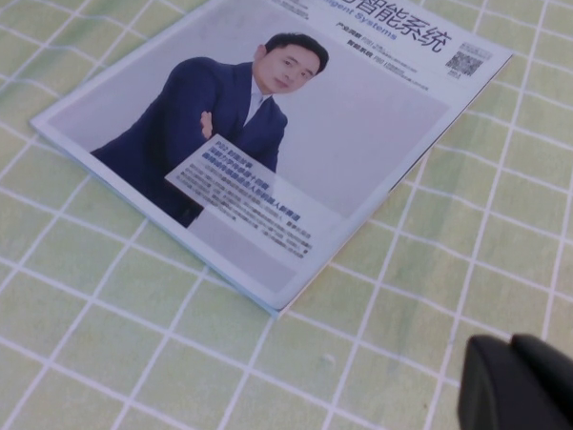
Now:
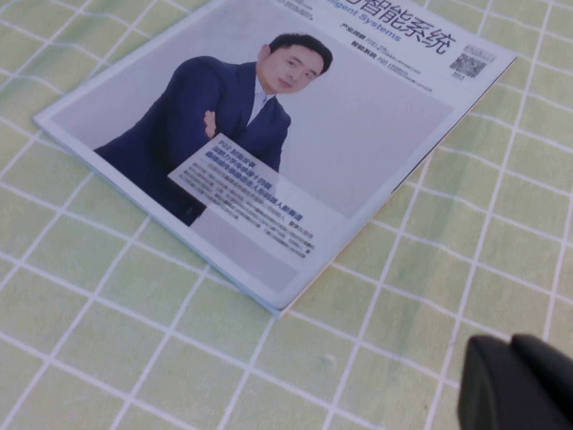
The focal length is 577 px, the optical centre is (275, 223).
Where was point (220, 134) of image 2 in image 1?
[217, 135]
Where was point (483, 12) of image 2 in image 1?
[479, 10]
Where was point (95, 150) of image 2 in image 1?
[92, 152]
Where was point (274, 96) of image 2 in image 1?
[270, 96]
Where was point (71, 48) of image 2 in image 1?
[67, 50]
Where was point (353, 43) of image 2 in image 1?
[349, 42]
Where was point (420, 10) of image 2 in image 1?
[416, 9]
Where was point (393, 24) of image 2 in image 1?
[389, 22]
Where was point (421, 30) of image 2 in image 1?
[417, 28]
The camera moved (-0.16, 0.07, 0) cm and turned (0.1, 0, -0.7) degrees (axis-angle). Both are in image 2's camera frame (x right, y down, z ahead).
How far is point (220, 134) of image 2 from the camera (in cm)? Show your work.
Match in image 1: (217, 135)
Lens distortion: small
Corrected for the turn = (217, 135) rotated by (-0.1, 0, 0.7) degrees = (218, 135)
Disparity in x = 218 - 220 = -2 px, too small to triangulate
Estimated depth ≈ 39.4 cm
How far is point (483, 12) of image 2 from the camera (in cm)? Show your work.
Match in image 1: (479, 10)
Lens distortion: small
Corrected for the turn = (479, 10) rotated by (-0.1, 0, 0.7) degrees = (481, 14)
Disparity in x = 481 - 483 = -2 px, too small to triangulate
Estimated depth ≈ 48.5 cm
